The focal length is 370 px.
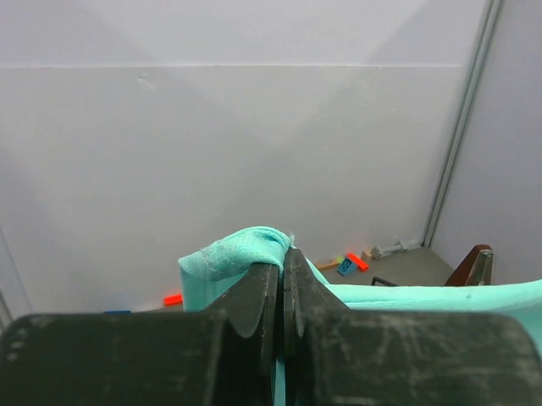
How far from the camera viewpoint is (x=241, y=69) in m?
0.78

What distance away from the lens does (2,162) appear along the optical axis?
0.71 meters

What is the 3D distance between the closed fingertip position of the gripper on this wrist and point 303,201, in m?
0.85

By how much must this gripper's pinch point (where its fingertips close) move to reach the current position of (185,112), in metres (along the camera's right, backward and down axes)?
(-0.183, -0.631, -0.209)

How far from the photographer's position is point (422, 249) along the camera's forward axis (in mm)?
1199

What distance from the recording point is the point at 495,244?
0.98 metres

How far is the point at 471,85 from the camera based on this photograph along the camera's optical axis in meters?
0.98

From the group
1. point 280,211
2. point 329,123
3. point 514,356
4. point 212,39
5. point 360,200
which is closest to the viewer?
point 514,356

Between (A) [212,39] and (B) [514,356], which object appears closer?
(B) [514,356]

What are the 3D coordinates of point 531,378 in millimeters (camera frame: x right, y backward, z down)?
(22, -30, 15)

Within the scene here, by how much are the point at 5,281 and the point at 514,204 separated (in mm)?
1226

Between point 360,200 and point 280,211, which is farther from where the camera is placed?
point 360,200

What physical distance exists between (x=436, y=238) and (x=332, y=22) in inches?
30.54

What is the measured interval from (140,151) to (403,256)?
0.85 meters

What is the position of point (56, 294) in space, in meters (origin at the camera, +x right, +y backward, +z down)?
(-0.500, -0.867, 0.215)

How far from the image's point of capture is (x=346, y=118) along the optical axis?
0.92 meters

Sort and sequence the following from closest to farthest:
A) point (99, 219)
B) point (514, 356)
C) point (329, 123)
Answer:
point (514, 356), point (99, 219), point (329, 123)

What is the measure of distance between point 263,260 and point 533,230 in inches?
39.53

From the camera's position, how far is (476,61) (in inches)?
37.77

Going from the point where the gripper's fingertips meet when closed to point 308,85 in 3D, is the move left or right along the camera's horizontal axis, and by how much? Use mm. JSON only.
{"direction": "right", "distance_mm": 85}

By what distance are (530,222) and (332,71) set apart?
2.027 ft

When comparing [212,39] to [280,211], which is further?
[280,211]

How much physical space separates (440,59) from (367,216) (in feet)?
1.54

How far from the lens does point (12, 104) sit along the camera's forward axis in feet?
2.20

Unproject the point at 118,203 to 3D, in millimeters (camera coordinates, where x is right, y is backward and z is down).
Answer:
(-334, -819, 1)

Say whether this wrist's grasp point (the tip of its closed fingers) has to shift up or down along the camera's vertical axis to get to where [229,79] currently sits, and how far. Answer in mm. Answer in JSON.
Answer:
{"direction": "up", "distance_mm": 282}

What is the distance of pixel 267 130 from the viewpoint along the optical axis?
86.2 cm
